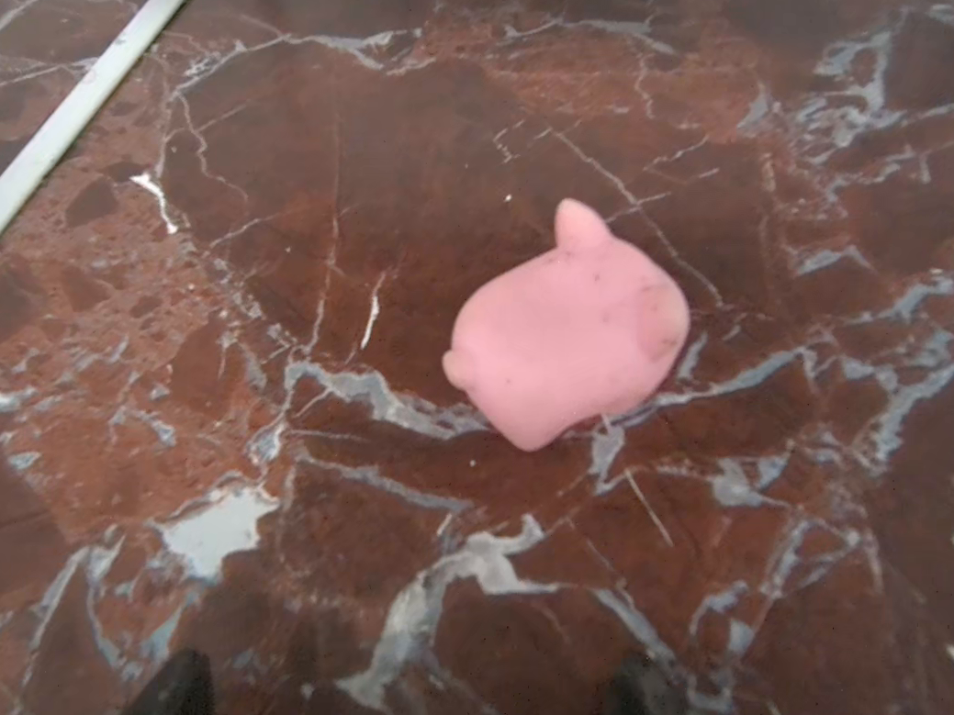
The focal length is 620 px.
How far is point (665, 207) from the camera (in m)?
0.154
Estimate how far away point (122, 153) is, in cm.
18.3
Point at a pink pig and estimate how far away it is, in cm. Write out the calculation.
Position in the image: (572, 329)
Opposite edges: (489, 419), (646, 256)
Size in the image = √((646 − 489)² + (419 − 256)²) = 226 px
True size ≈ 4.0 cm
Distance from the camera = focal length × true size / size in the image = 620 × 4.0 / 226 = 11.0 cm
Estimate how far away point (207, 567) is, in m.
0.115
